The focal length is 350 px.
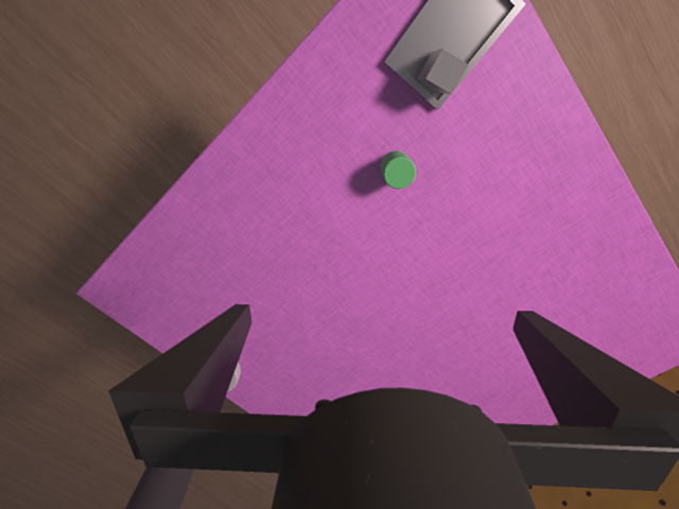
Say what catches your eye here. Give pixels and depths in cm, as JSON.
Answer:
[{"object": "block", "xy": [442, 71], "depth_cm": 36.1}, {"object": "tray", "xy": [452, 33], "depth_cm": 38.8}, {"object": "cylinder", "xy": [398, 170], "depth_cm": 41.4}]

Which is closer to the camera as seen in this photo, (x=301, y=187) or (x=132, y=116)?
(x=301, y=187)

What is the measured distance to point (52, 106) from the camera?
3.850 feet

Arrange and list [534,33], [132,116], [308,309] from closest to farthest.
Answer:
[534,33], [308,309], [132,116]

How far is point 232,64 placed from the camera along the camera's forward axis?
1.106 metres

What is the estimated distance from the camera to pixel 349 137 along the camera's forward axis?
1.451ft

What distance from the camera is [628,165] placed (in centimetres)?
122.3

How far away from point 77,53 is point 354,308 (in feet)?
4.093

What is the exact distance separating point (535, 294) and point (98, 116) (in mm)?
1407

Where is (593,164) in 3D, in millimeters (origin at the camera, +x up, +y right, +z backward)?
(117, 331, -451)

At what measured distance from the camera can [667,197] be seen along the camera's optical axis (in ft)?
4.169

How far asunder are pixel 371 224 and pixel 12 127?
4.727ft

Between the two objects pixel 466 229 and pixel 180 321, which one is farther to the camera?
pixel 180 321

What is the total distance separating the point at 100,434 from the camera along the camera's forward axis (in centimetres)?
192.8

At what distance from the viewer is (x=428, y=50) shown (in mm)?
395

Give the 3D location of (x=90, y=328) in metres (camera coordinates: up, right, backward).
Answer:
(-0.340, -1.146, -1.595)

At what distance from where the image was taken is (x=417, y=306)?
55.6 centimetres

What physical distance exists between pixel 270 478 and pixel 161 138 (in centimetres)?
196.8
